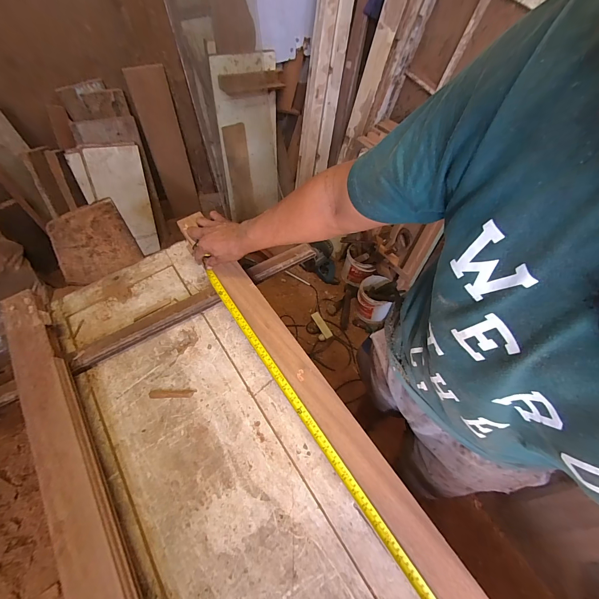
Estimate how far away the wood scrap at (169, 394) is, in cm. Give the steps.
Opposite edges: (148, 394), (194, 393)
True size ≈ 9.6 cm
Size in the image = √((194 - 148)² + (394 - 393)²) = 46 px
Focal length ≈ 290 px
Depth = focal length × true size / size in the image = 290 × 9.6 / 46 = 60.5 cm
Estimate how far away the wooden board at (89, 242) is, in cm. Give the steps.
Opposite edges: (56, 259), (128, 226)
True size ≈ 23.2 cm
Size in the image = √((128 - 56)² + (259 - 226)²) = 79 px
Depth = focal length × true size / size in the image = 290 × 23.2 / 79 = 85.2 cm
